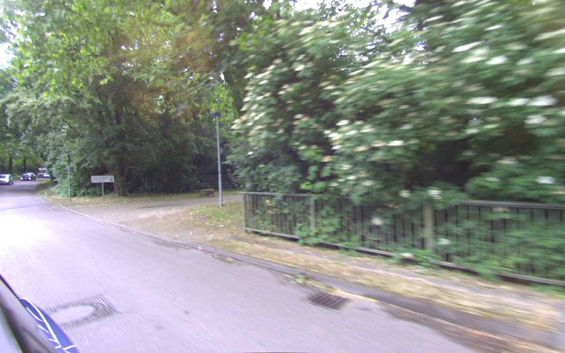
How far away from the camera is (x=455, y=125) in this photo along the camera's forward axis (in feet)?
11.9

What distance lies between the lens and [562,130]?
3.09m

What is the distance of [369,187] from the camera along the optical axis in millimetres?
4204

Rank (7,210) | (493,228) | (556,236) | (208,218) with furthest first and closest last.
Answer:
(7,210) > (208,218) > (493,228) > (556,236)

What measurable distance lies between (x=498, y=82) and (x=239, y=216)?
7644mm

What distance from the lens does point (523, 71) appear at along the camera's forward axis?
3059 millimetres

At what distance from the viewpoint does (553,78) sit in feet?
10.5

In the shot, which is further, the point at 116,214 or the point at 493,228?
the point at 116,214

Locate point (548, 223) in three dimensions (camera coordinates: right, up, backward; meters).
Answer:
(3.04, -0.53, -3.30)

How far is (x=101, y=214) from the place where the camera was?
11876 millimetres

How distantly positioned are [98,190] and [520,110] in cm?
2419

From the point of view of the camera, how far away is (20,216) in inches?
466

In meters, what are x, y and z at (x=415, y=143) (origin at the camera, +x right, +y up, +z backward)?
(1.85, 0.42, -3.95)

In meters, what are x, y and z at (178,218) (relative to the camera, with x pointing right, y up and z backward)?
(-3.43, -1.42, -10.07)

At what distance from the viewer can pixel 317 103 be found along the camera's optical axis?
5.23 metres

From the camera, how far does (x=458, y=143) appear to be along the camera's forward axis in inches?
195

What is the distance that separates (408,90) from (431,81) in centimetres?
100

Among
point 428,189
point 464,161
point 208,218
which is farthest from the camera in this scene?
point 208,218

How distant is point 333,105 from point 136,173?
66.4ft

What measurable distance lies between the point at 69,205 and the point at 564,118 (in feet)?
64.3

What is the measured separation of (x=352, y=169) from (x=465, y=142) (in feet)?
6.78

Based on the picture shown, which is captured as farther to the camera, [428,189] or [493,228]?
[428,189]

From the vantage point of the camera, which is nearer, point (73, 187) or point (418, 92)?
point (418, 92)
